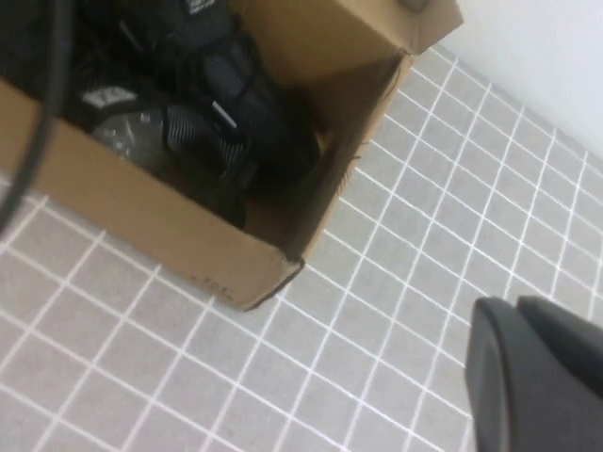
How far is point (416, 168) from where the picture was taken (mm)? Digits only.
577
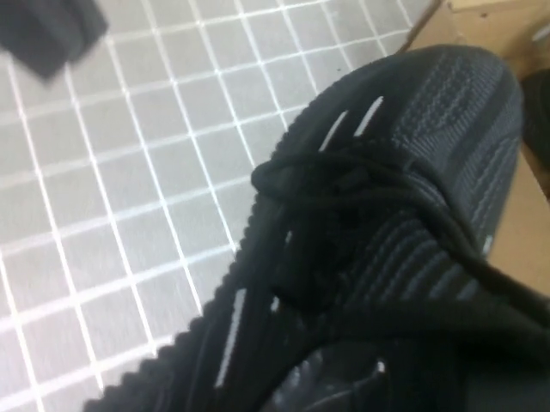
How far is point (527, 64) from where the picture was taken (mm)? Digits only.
495
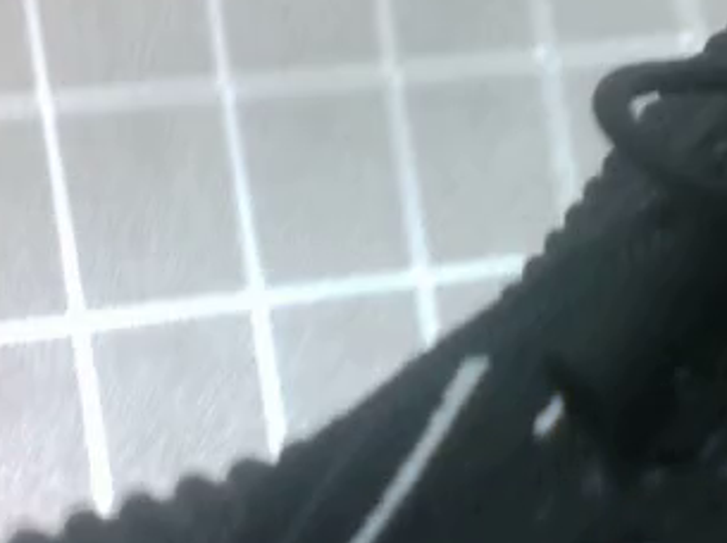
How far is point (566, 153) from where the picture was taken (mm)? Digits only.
350
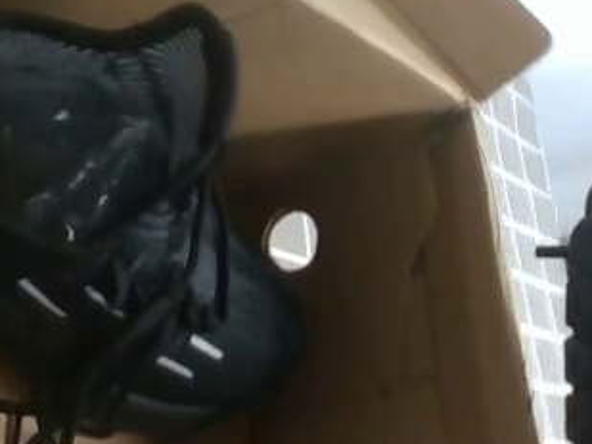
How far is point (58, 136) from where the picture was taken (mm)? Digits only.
312
